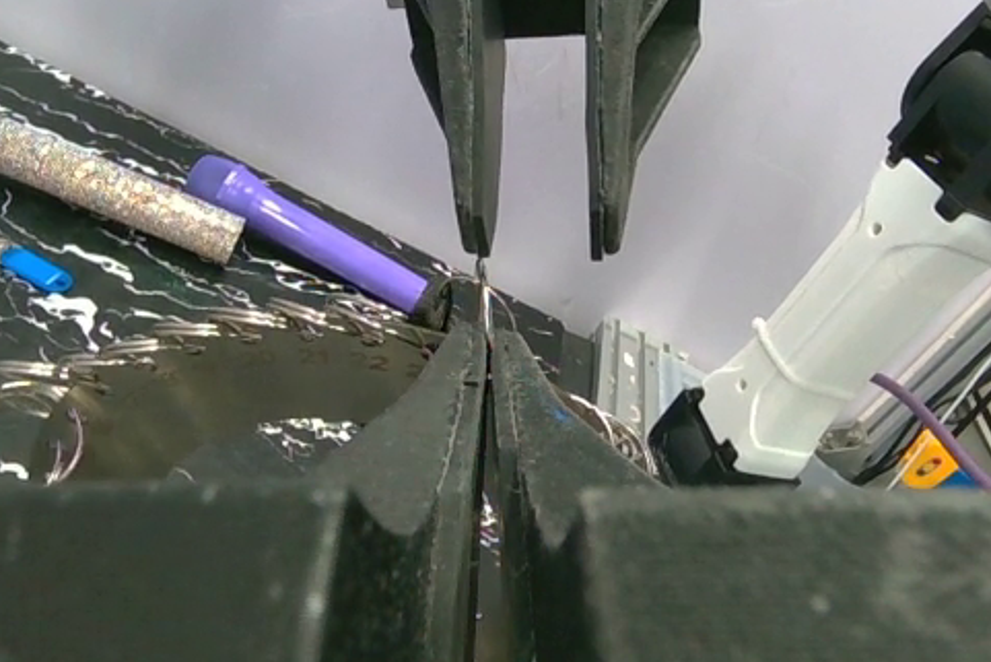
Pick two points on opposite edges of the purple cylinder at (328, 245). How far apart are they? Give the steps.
Physical size: about 21.0 cm
Edge pixels: (193, 166), (419, 298)
Size in the image = sqrt((419 - 193)^2 + (298 - 166)^2) = 262 px
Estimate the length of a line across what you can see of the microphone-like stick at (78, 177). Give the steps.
Physical size: about 4.1 cm
Edge pixels: (69, 202), (88, 150)
Size in the image = sqrt((88 - 69)^2 + (202 - 150)^2) = 55 px
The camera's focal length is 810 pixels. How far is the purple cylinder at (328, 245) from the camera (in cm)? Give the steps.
Distance from the camera = focal length * physical size / size in the image = 810 * 21.0 / 262 = 64.9 cm
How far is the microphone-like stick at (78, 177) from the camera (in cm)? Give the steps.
Distance from the camera = focal length * physical size / size in the image = 810 * 4.1 / 55 = 60.4 cm
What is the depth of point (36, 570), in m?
0.032
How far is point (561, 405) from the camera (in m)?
0.103
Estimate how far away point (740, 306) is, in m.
0.796
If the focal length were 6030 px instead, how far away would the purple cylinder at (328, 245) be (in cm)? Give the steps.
Distance from the camera = focal length * physical size / size in the image = 6030 * 21.0 / 262 = 483.3 cm
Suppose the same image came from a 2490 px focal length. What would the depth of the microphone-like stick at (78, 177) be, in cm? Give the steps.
Distance from the camera = focal length * physical size / size in the image = 2490 * 4.1 / 55 = 185.6 cm
